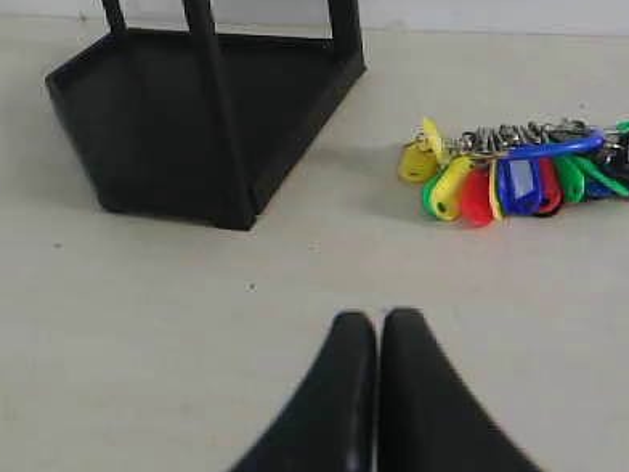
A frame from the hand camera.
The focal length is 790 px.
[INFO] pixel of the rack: [194, 45]
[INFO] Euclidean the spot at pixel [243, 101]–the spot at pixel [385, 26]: 18.5 centimetres.
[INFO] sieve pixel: Sieve not visible.
